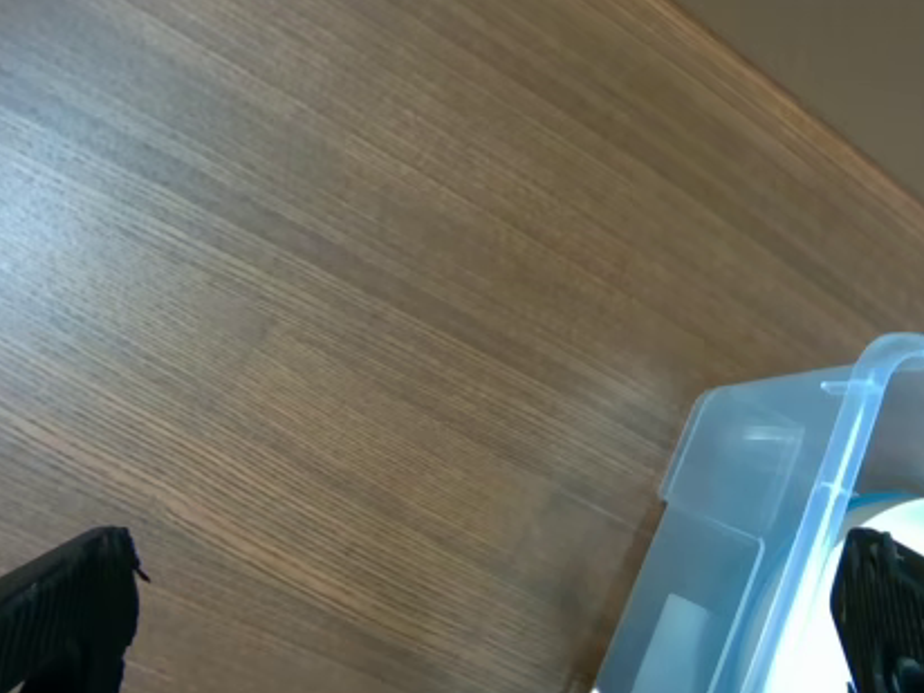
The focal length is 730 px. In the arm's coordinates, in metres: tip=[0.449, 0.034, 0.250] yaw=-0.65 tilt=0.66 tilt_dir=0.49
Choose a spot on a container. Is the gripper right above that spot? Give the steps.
Container: at (900, 424)
Spot straight below the gripper: (316, 450)
Offset right in the image ~ 0.256 m
Offset up in the image ~ 0.014 m
Image right, in the arm's axes = (cos(yaw), sin(yaw)) = (cos(-0.65), sin(-0.65)) = (0.796, -0.605)
Image up, in the arm's axes = (-sin(yaw), cos(yaw)) = (0.605, 0.796)
Move = offset right * image right + offset up * image up = 0.256 * (0.796, -0.605) + 0.014 * (0.605, 0.796) = (0.212, -0.144) m
Goal = tip + move = (0.449, 0.034) + (0.212, -0.144) = (0.661, -0.110) m
Length of the move = sqrt(0.212**2 + (-0.144)**2) = 0.256 m
Lined up (within 0.02 m)? 0.256 >= 0.02, so no
